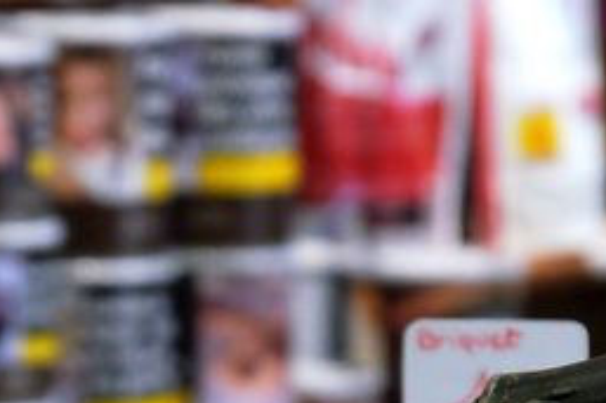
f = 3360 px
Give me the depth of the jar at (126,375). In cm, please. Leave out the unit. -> 181
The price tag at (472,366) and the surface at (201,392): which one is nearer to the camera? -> price tag at (472,366)
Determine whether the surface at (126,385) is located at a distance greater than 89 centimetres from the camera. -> yes
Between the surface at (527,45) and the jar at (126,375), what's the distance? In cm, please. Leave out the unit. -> 33
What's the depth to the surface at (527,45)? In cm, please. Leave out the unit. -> 195
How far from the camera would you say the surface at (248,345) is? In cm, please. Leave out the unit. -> 188
